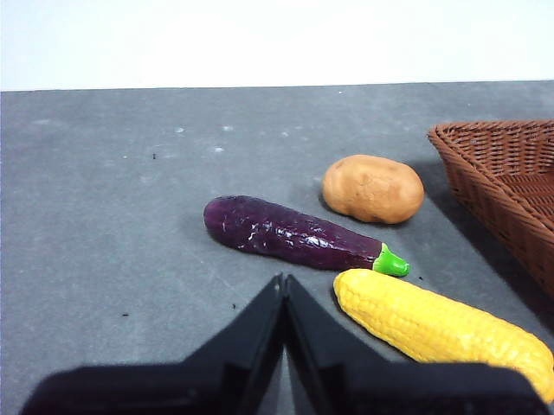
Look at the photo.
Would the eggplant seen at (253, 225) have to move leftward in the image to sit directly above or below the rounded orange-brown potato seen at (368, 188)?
no
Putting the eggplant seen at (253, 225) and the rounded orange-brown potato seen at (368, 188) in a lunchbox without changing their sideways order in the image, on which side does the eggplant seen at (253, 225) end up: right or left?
left
